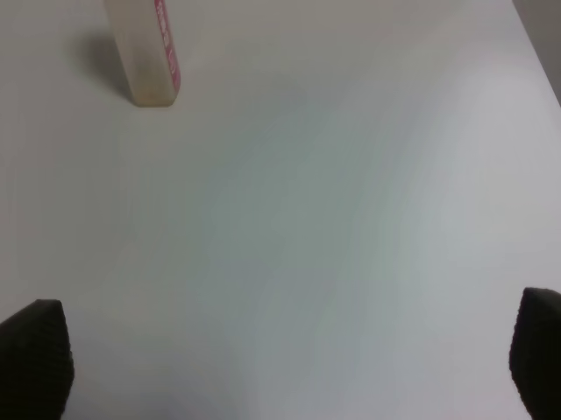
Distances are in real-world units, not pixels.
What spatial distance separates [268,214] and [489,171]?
0.19 metres

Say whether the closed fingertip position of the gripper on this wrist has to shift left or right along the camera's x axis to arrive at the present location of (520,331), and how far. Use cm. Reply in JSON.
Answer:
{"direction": "right", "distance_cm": 4.9}

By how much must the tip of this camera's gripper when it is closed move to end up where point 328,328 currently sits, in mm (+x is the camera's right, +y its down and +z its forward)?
(29, 47, 235)

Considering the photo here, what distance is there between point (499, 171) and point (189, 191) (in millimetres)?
257

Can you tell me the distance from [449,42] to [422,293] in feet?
1.02

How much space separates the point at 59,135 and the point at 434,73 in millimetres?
360

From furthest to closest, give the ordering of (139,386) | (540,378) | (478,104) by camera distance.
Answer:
(478,104)
(139,386)
(540,378)

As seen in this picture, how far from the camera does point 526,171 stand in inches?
17.46

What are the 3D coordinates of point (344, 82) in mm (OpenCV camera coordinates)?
(65, -128, 518)

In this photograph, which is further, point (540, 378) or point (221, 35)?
point (221, 35)

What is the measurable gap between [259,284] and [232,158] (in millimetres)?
128

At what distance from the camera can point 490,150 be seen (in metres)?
0.46

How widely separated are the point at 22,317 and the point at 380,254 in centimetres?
31.4

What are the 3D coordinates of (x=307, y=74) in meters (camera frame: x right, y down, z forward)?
(0.028, -0.138, 0.526)

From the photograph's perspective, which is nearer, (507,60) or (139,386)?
(139,386)

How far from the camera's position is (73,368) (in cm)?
12.0

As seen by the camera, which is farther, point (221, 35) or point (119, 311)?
point (221, 35)

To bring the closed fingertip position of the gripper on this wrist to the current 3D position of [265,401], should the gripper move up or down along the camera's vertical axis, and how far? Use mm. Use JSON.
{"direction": "down", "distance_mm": 85}

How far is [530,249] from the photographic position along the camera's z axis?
39.4 centimetres

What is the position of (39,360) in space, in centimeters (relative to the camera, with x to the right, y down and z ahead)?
(-4.7, 2.9, 10.5)

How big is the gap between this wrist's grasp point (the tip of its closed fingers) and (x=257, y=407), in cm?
22.2

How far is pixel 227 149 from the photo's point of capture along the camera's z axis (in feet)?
1.51

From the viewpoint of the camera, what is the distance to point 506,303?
1.202ft

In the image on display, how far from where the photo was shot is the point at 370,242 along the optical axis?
39.9 cm

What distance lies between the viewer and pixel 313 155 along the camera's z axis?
457 millimetres

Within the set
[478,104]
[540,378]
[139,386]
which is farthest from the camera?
[478,104]

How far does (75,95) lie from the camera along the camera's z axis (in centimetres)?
50.5
